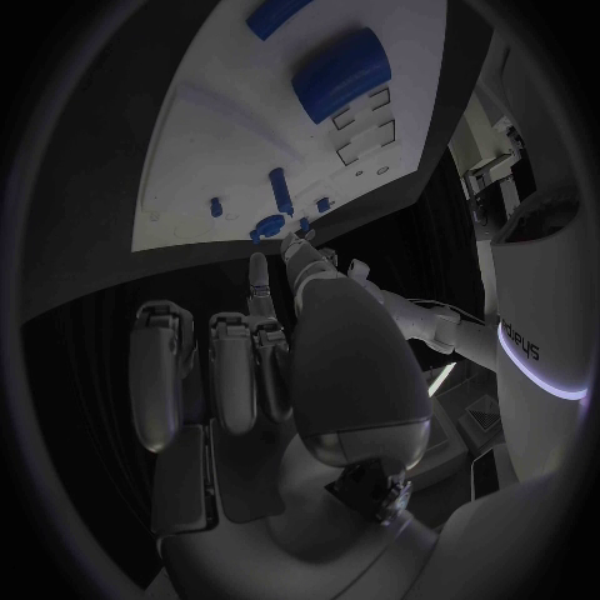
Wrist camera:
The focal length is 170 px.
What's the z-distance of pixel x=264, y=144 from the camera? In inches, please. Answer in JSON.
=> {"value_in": 4.6}
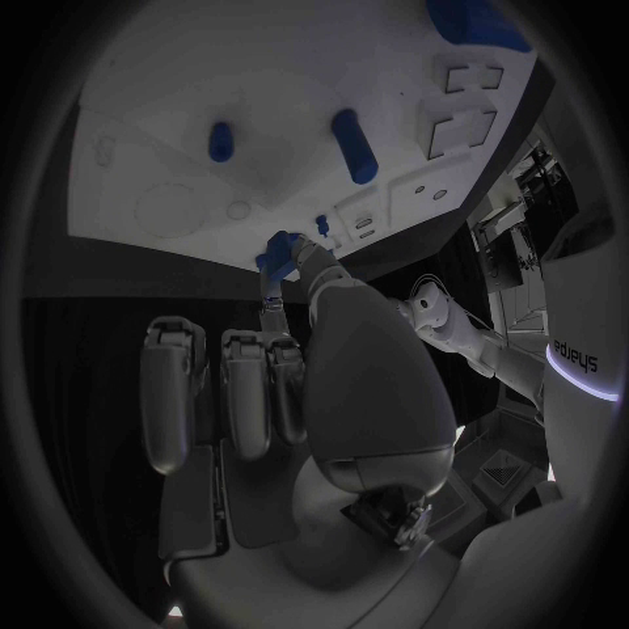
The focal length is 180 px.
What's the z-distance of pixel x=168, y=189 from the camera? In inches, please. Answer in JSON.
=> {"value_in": 3.5}
